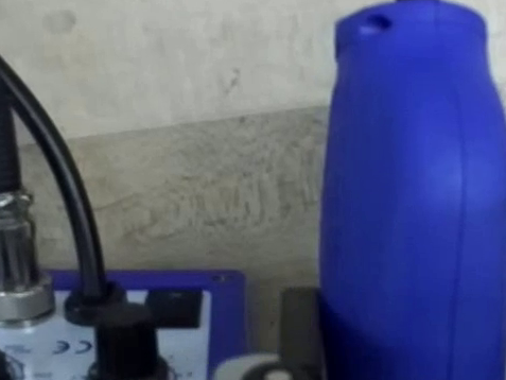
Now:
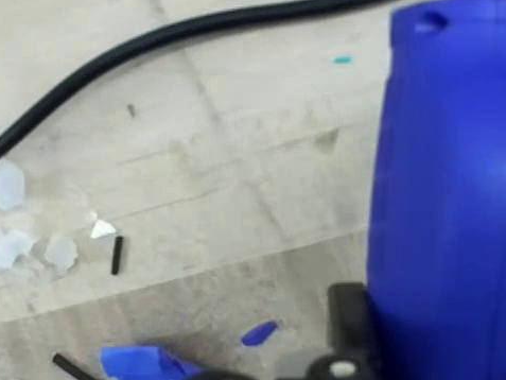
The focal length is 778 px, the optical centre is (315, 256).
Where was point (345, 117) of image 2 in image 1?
out of view
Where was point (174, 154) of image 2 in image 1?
out of view
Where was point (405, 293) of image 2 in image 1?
moved
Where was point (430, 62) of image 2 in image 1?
moved
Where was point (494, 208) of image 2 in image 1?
moved
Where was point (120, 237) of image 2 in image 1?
out of view
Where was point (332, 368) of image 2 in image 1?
on the gripper
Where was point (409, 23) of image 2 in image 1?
moved
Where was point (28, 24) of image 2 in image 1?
out of view
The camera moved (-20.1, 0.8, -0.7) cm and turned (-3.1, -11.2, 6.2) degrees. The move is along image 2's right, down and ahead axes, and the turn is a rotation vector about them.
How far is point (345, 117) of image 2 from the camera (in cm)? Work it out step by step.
Same point in image 1: out of view, so can't triangulate
Depth by eye ~ 24.2 cm
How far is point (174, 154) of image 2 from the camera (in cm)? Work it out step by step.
Same point in image 1: out of view, so can't triangulate
Depth by eye ~ 25.0 cm
